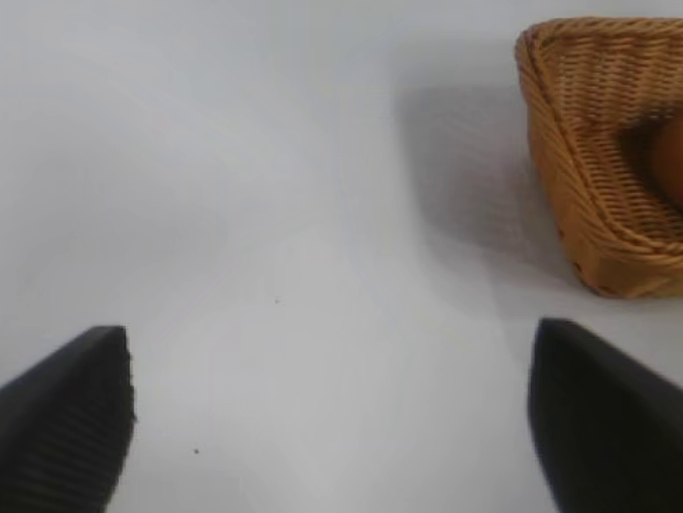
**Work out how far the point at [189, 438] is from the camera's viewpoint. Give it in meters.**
The camera is 0.38 meters from the point at [189, 438].

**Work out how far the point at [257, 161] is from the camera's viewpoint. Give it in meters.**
The camera is 0.50 meters from the point at [257, 161].

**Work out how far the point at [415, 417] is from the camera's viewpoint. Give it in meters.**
The camera is 0.39 meters from the point at [415, 417].

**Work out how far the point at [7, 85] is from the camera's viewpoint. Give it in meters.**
The camera is 0.53 meters from the point at [7, 85].

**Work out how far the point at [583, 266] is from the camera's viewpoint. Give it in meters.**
The camera is 0.43 meters from the point at [583, 266].

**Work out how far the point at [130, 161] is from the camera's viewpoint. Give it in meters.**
The camera is 0.49 meters from the point at [130, 161].

